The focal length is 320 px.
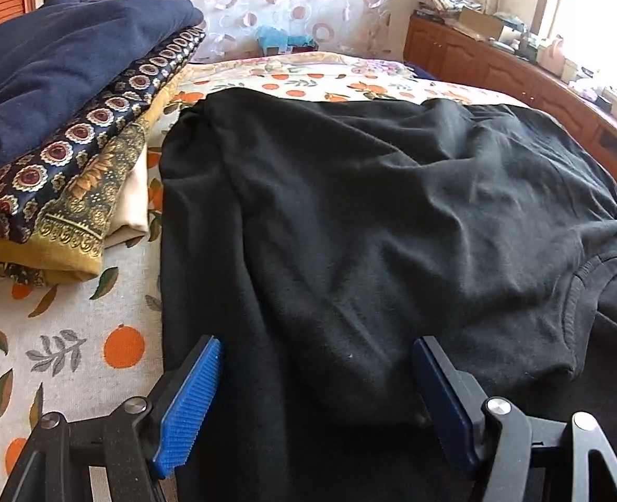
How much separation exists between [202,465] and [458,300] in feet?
0.376

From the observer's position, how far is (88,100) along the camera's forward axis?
137mm

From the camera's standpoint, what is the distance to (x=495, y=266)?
0.132m

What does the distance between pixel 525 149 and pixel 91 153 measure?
31.3 centimetres

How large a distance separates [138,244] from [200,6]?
186.7 cm

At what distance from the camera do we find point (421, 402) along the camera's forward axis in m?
0.098

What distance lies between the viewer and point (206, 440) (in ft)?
0.305

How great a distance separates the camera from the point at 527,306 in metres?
0.124

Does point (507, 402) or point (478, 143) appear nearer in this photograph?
point (507, 402)

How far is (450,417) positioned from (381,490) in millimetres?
42

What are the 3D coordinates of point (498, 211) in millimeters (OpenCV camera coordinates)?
(110, -24, 161)

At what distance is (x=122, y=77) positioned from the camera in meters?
0.162

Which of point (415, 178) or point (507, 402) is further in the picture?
point (415, 178)

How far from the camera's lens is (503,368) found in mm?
105

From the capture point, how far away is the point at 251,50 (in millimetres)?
1623

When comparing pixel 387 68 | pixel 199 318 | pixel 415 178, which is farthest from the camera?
pixel 387 68

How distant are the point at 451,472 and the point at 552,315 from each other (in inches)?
3.61

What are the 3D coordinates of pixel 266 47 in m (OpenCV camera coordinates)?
(-0.245, -1.148, 1.541)

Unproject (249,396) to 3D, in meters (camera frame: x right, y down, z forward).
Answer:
(-0.021, 0.050, 0.102)

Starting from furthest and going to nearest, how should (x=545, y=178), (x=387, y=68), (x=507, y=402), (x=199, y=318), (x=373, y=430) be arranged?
(x=387, y=68), (x=545, y=178), (x=199, y=318), (x=373, y=430), (x=507, y=402)

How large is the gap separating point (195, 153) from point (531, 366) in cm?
21.8

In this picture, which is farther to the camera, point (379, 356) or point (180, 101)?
point (180, 101)

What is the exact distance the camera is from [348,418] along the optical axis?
3.84 inches
